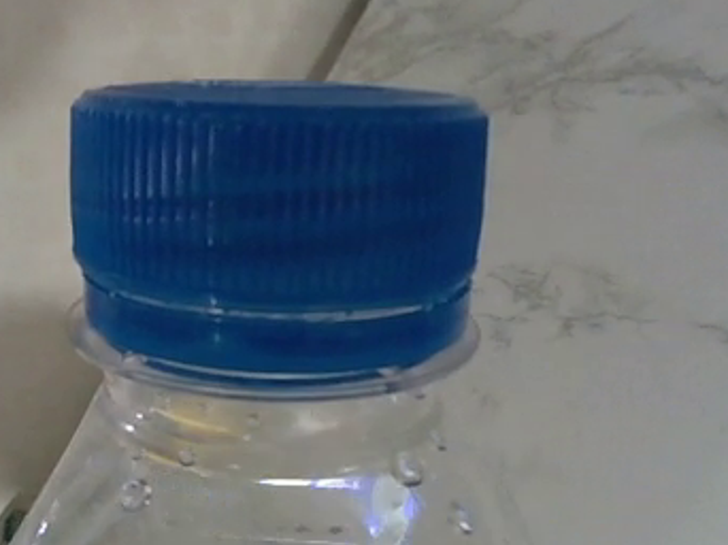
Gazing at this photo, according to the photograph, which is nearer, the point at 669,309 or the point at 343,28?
the point at 669,309

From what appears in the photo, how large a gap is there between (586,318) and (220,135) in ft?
1.048

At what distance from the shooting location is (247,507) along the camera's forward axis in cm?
8.1

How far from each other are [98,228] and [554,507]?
0.935 ft

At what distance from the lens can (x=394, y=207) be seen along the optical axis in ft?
0.262

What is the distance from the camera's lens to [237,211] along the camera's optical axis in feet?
0.249

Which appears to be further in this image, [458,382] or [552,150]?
[552,150]

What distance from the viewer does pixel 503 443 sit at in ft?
1.198

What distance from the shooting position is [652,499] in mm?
307

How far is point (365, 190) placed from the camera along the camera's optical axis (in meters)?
0.078

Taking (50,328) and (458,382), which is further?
(50,328)

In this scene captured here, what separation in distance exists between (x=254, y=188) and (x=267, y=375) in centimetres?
1.8

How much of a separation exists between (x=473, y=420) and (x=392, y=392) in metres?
0.307

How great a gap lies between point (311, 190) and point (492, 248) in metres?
0.370

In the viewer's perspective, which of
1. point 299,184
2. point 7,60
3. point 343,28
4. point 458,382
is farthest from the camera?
point 343,28

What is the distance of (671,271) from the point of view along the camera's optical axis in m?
0.359

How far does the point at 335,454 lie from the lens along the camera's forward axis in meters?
0.084

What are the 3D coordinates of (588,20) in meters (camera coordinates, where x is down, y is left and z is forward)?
(-0.139, -0.123, 0.497)

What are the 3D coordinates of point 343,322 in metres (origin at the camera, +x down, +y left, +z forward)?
(0.005, 0.002, 0.080)

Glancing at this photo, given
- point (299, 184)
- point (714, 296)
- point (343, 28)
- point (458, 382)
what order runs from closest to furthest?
point (299, 184) < point (714, 296) < point (458, 382) < point (343, 28)

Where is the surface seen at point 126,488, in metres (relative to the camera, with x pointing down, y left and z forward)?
(0.022, 0.024, 0.082)

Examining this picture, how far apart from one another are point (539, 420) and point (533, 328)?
4.8 cm

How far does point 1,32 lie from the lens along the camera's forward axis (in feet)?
2.014
